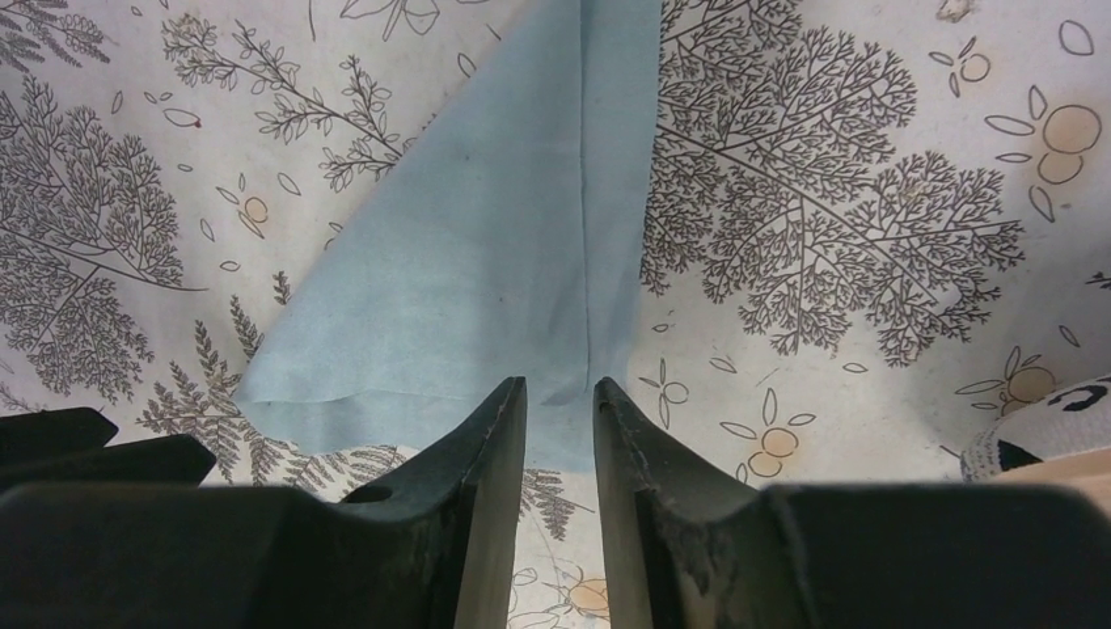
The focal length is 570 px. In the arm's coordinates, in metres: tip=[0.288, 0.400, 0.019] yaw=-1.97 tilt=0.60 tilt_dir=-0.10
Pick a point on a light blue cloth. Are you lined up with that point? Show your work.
Light blue cloth: pixel (468, 288)
Where the gripper would land if lowered straight down: (566, 373)
Offset right in the picture ≈ -0.027 m
Offset up in the picture ≈ 0.023 m
Picture right, in the arm's axes = (cos(yaw), sin(yaw)) = (cos(-1.97), sin(-1.97)) = (-0.389, -0.921)
Picture up, in the arm's axes = (-sin(yaw), cos(yaw)) = (0.921, -0.389)
Move = offset right * picture right + offset up * picture up = -0.027 * (-0.389, -0.921) + 0.023 * (0.921, -0.389) = (0.032, 0.016) m
Target = tip + move = (0.288, 0.400) + (0.032, 0.016) = (0.320, 0.416) m
Length of the move = sqrt(0.032^2 + 0.016^2) = 0.036 m
Lined up (within 0.02 m)? 0.036 >= 0.02, so no
